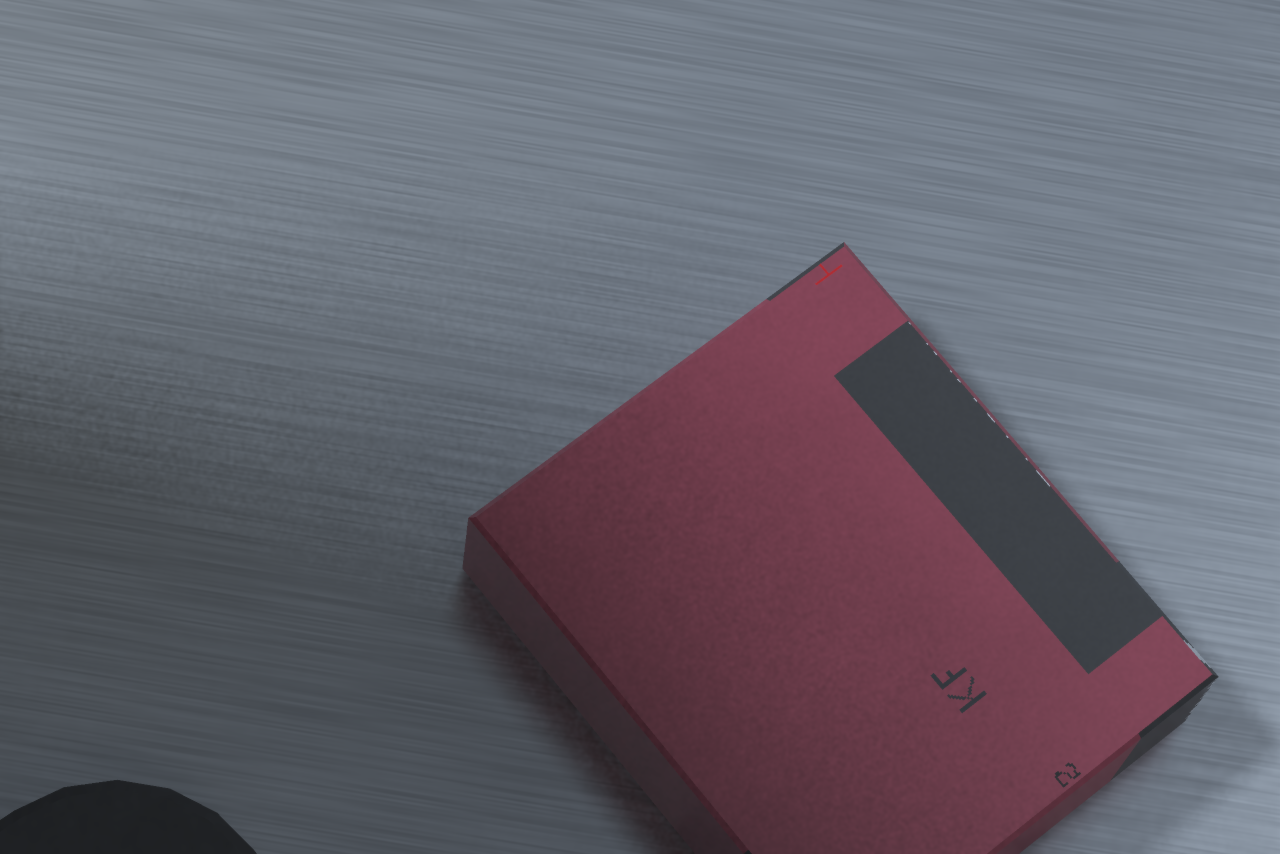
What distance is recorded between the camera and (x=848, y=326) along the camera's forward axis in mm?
625

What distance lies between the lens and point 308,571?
0.633 m

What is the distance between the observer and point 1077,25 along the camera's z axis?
26.55 inches

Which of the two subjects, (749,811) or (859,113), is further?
(859,113)

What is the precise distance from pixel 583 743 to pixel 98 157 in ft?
0.403

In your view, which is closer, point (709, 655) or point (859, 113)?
point (709, 655)

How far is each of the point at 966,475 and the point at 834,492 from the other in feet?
0.067

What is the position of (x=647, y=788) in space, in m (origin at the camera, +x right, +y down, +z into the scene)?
(0.001, 0.055, 0.621)

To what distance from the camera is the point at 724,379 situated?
62.0cm

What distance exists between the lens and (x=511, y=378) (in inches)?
25.44

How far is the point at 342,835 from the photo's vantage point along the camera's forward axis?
619mm

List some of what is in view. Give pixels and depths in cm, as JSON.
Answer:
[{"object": "box", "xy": [832, 596], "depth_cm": 61.0}]

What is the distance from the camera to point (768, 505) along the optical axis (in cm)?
61.4

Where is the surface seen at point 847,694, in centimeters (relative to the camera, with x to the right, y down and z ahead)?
(3.1, 4.0, 60.5)

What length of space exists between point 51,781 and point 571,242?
0.119 metres

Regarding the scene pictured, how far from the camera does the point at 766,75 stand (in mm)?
667

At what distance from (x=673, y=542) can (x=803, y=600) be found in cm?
2.1
